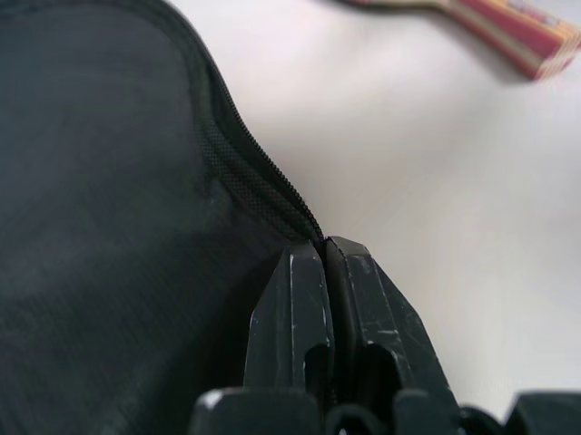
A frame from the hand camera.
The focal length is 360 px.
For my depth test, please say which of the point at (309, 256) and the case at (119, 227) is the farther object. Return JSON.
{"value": "case at (119, 227)"}
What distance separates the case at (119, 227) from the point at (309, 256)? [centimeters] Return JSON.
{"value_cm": 7.1}
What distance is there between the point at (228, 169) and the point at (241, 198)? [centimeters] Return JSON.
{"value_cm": 1.2}
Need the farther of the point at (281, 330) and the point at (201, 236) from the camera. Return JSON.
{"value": "point at (201, 236)"}
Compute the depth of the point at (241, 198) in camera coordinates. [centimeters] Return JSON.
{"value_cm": 11.4}
